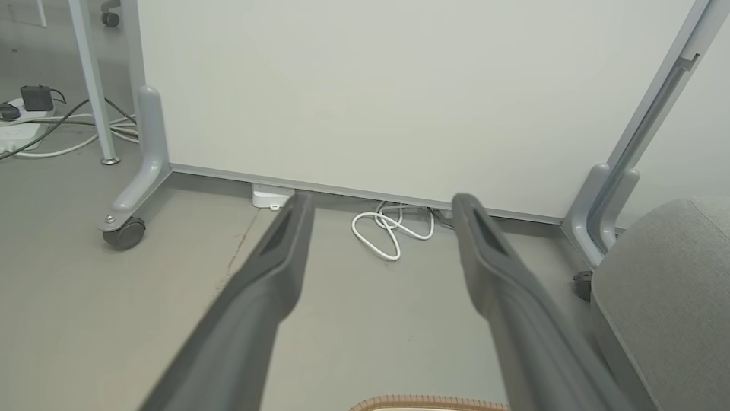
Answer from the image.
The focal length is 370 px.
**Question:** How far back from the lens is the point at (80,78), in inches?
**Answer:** 50.6 inches.

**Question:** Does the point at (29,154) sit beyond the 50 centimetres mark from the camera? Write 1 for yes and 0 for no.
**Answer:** 1

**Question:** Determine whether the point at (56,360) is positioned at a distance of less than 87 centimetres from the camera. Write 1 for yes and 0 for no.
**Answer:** 1

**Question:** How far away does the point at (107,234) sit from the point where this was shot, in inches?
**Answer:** 27.5 inches.

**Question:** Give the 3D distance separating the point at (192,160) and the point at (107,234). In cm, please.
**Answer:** 21.4 centimetres.

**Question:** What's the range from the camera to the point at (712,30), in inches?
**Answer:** 23.7 inches.

